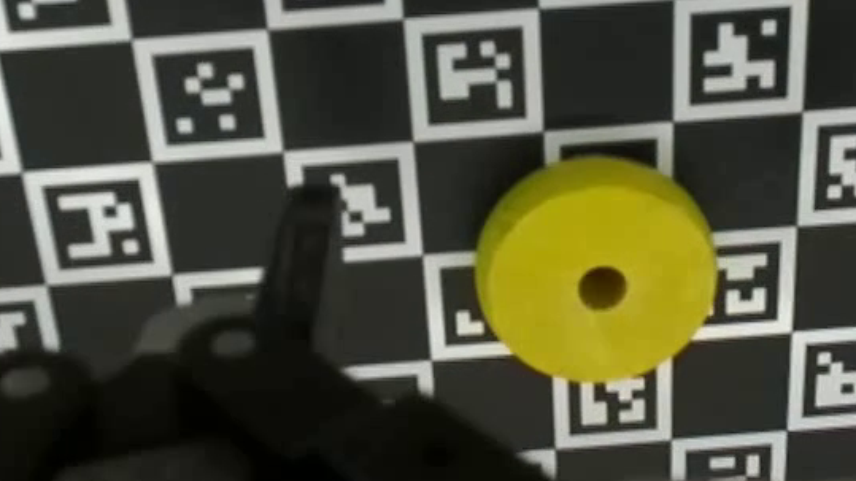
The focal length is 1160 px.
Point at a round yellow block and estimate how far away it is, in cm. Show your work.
Location: (593, 248)
Edge pixels: (477, 269), (715, 269)
Span in pixels = 715 - 477 = 238 px
Physical span ≈ 3.6 cm
Depth = focal length * physical span / span in pixels = 1160 * 3.6 / 238 = 17.5 cm
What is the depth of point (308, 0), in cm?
16.9
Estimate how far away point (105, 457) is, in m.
0.109
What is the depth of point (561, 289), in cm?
17.6
